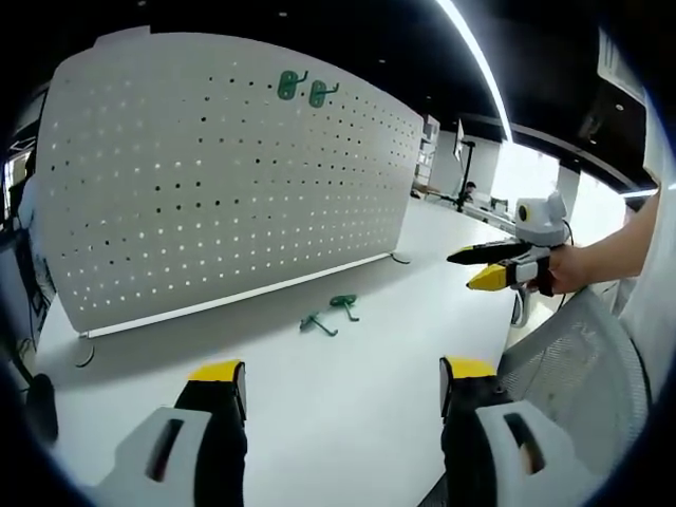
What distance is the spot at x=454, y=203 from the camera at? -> approximately 216.9 cm
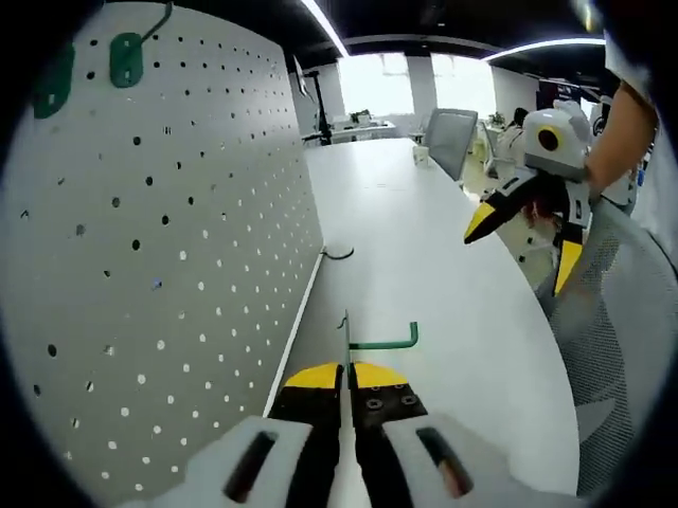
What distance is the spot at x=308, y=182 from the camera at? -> approximately 34.7 cm
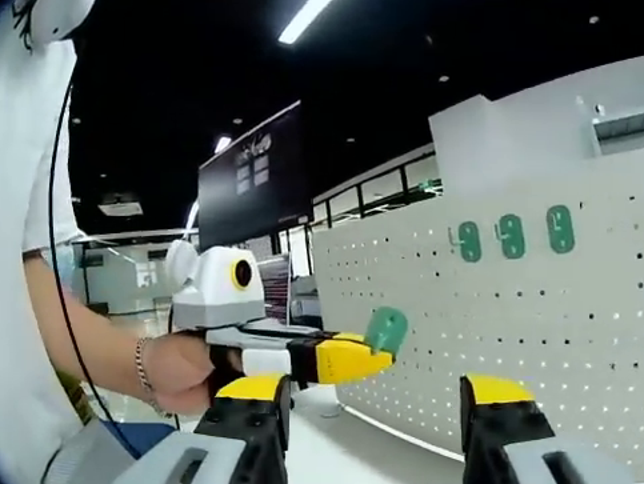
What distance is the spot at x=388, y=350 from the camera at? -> approximately 17.1 cm
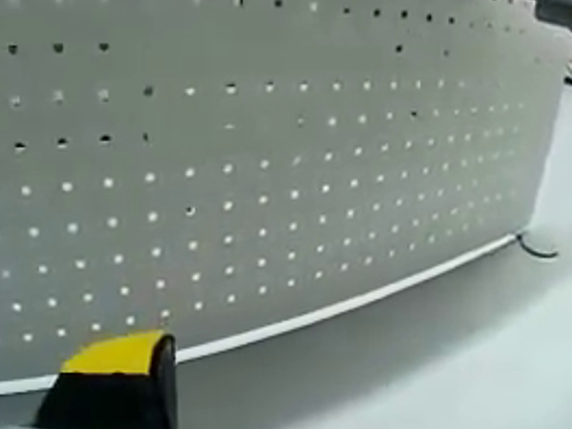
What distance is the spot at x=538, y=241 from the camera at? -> approximately 52.0 cm
